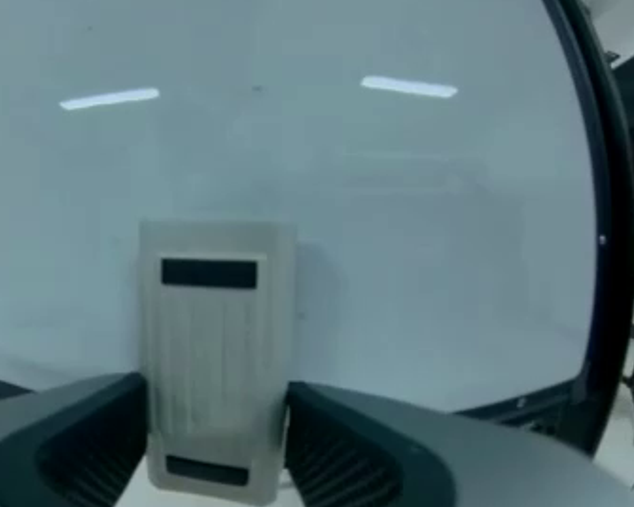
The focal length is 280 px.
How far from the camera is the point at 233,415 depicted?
0.09 meters

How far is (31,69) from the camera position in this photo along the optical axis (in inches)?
3.46

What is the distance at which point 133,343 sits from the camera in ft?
0.37

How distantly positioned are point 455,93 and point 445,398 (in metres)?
0.15

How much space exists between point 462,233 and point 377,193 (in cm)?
4.5

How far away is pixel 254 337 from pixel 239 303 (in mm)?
12

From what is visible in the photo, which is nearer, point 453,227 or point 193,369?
point 193,369

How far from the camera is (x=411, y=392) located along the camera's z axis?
13.6cm

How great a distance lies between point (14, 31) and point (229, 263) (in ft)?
0.71

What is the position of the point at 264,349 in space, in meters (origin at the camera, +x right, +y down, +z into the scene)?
(-0.015, 0.030, 0.087)

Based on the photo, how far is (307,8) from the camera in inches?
4.57

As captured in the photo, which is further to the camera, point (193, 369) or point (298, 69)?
point (298, 69)

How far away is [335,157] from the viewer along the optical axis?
122mm

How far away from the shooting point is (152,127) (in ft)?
0.35

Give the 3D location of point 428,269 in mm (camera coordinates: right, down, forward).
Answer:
(50, 7, 133)

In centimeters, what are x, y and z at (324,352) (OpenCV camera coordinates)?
(0.5, 4.3, 12.6)

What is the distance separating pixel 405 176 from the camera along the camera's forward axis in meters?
0.13

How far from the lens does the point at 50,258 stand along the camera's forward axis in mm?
100

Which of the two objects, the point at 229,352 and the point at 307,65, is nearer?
the point at 229,352

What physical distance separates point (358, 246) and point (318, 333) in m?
0.04

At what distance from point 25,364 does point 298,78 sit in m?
0.21
